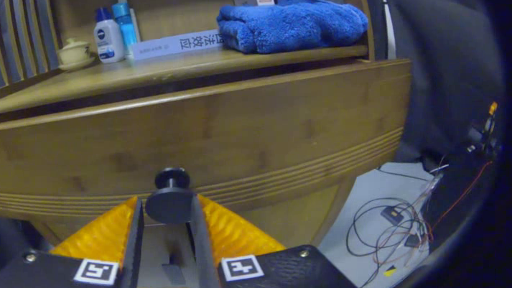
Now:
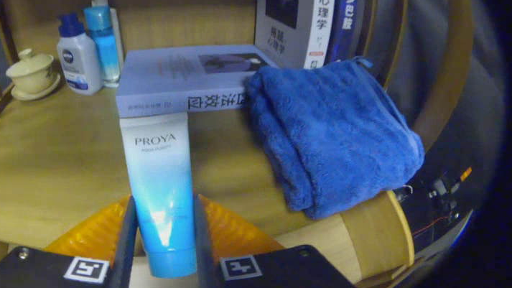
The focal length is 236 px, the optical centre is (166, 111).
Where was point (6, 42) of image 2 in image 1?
[56, 37]
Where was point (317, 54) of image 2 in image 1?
[266, 1]
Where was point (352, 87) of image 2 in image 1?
[288, 4]
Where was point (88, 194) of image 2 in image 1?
[103, 75]
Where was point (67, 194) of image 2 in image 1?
[89, 78]
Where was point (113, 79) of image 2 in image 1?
[133, 51]
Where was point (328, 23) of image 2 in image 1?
out of view
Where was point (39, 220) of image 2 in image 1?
[62, 87]
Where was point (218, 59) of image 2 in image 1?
hidden
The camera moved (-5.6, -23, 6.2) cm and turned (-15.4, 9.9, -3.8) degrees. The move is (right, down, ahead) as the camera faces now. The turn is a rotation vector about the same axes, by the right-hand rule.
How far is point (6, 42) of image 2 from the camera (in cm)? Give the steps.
In image 1: (56, 37)
Lens distortion: too large to triangulate
Depth by eye ≈ 34.6 cm
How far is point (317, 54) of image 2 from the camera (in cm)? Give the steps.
In image 1: (266, 1)
Lens distortion: too large to triangulate
Depth by eye ≈ 26.0 cm
